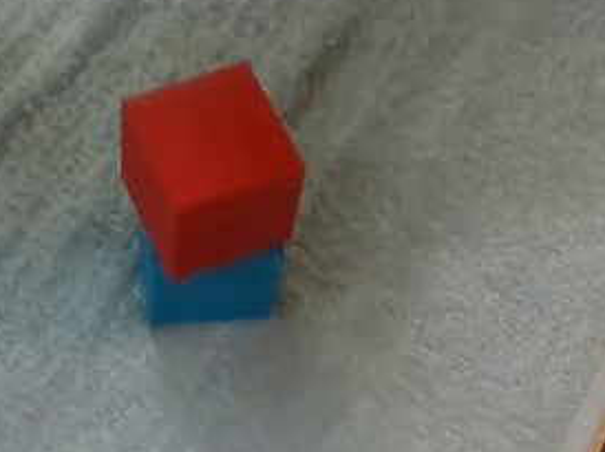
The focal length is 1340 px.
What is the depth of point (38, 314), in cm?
46.8
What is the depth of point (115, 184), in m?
0.50
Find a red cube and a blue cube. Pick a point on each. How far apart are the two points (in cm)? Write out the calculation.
Red cube: at (213, 168), depth ~ 38.6 cm
Blue cube: at (213, 289), depth ~ 44.1 cm
Offset across the image ~ 3.4 cm
Depth offset = 44.1 - 38.6 = 5.5 cm
Total distance = sqrt(offset across the image**2 + depth offset**2) = sqrt(3.4**2 + 5.5**2) = 6.5 cm
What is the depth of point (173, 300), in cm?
44.8
